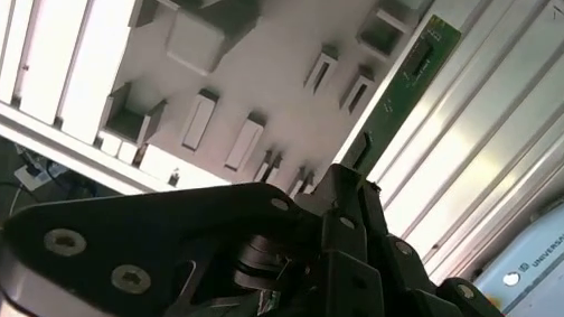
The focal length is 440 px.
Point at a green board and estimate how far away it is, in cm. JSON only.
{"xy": [439, 38], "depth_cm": 15.1}
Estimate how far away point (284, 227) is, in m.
0.110
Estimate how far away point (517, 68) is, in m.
0.385
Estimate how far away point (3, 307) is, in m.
0.071
